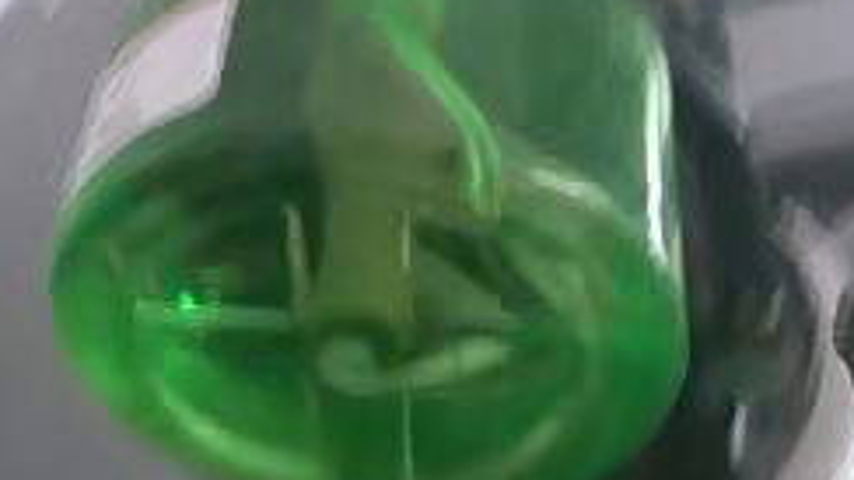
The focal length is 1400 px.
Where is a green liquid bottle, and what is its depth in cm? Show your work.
Pixel: (365, 271)
Edge pixels: (90, 116), (678, 249)
Size in the image = sqrt((678 - 90)**2 + (249 - 116)**2) = 603 px
Physical size ~ 5.3 cm
Distance from the camera = focal length * physical size / size in the image = 1400 * 5.3 / 603 = 12.3 cm
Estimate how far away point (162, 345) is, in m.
0.125
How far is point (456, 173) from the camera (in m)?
0.110
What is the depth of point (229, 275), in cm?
12.1
